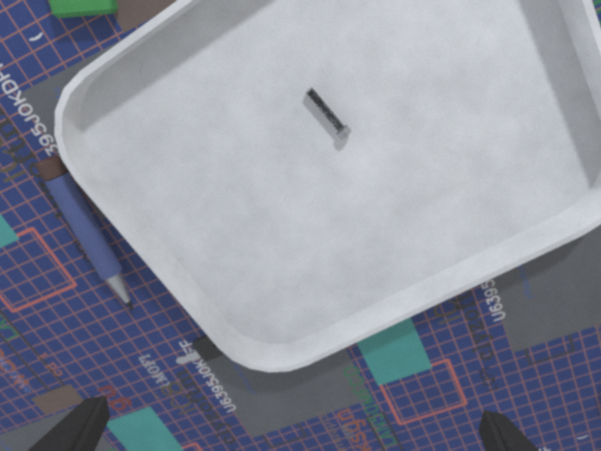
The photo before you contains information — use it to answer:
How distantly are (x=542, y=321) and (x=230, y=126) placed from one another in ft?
0.958

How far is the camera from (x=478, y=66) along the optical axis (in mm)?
311

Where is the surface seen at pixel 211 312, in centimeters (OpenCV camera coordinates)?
(-6.9, 6.8, 38.2)

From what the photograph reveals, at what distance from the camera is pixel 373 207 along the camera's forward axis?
353 mm

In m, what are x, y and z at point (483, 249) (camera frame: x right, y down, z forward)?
(0.137, 0.018, 0.367)

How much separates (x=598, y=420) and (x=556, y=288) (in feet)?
0.512

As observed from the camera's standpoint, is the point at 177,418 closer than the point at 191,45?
No

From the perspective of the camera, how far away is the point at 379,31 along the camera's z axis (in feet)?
0.994

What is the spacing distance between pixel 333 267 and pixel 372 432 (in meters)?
0.182

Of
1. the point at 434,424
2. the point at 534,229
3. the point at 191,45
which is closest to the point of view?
the point at 191,45

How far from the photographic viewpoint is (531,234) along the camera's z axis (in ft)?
1.157

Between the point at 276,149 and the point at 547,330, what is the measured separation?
26.7 centimetres

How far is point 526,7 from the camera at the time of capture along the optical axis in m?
0.297

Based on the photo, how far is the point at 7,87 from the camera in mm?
323

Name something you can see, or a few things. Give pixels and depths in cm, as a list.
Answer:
- tray [368,210]: 35.5 cm
- bolt [329,114]: 31.8 cm
- marker [83,224]: 34.7 cm
- key [201,350]: 41.0 cm

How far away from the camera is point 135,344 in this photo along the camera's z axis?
0.412 metres

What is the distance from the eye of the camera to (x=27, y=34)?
0.309 meters

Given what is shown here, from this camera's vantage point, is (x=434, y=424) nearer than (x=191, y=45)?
No
